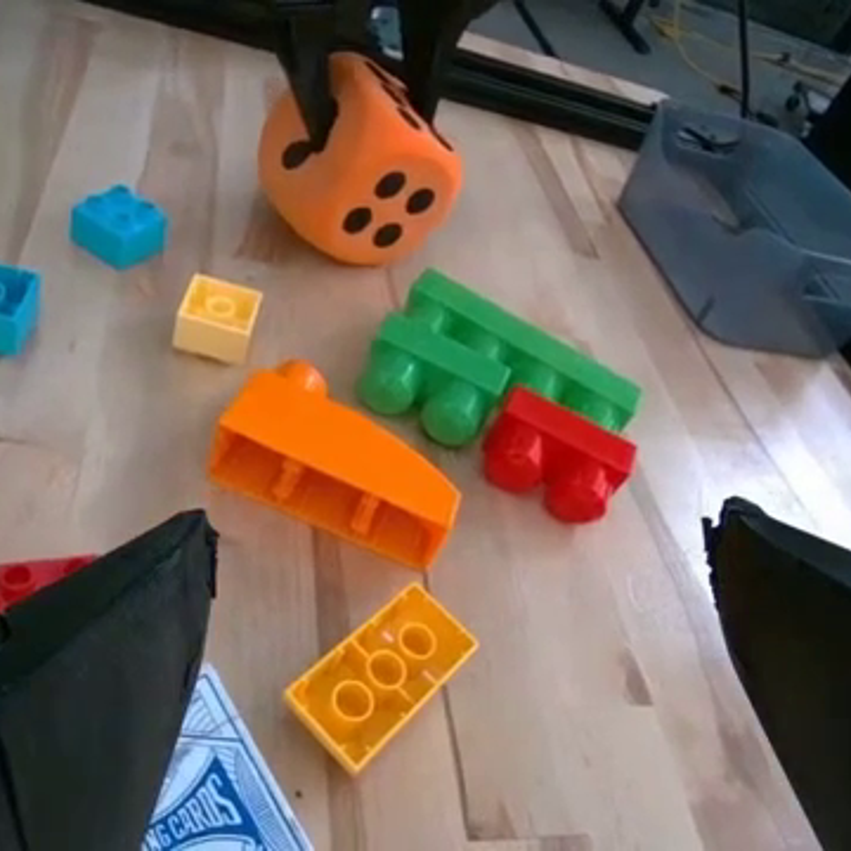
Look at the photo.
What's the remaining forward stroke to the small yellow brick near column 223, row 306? 24.4 cm
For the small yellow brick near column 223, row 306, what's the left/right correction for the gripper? left by 9.2 cm
